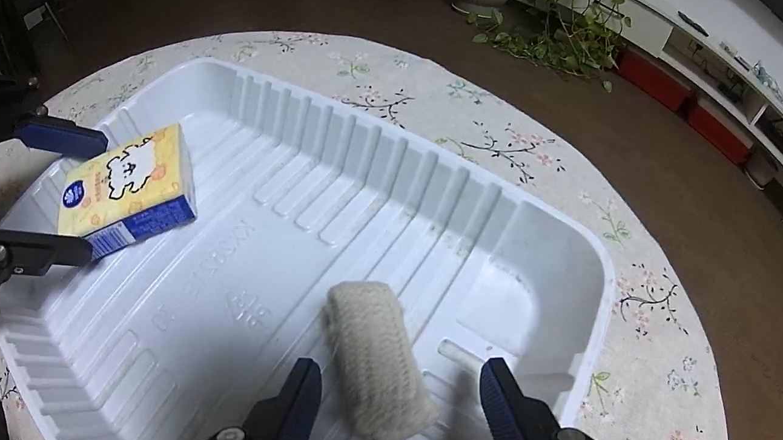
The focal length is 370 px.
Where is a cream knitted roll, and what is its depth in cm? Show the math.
Location: (377, 354)
Edge pixels: (337, 375), (411, 347)
Span in the image = √((411 - 337)² + (375 - 347)²) = 79 px
True span ≈ 2.7 cm
Depth = focal length · true span / span in the image = 370 · 2.7 / 79 = 12.6 cm
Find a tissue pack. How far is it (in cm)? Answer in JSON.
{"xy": [126, 182], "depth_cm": 13.6}
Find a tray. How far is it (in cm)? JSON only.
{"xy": [550, 241], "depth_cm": 15.0}
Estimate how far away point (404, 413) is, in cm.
10.9
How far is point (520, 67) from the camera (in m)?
1.14
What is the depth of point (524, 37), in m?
1.24
